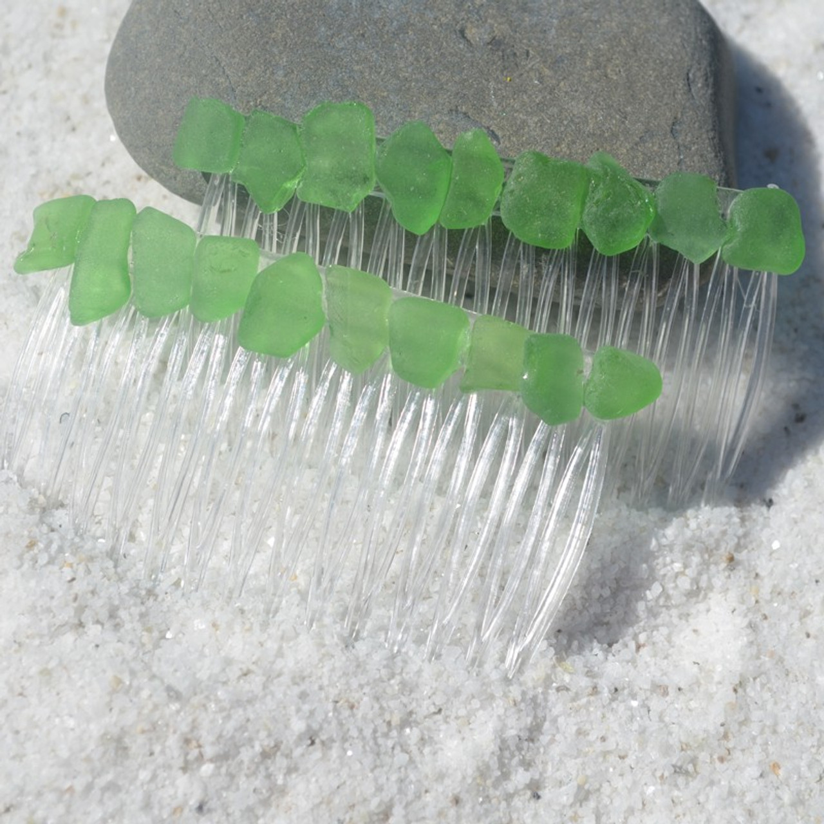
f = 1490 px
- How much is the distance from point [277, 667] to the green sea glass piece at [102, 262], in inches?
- Somewhere around 2.2 in.
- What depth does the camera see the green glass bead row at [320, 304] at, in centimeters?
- Somewhere near 18.9 cm.
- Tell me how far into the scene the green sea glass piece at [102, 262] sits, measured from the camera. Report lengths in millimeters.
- Approximately 193 mm.
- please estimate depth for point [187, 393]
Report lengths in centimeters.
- Its depth is about 19.8 cm.
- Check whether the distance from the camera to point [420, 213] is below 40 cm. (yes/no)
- yes
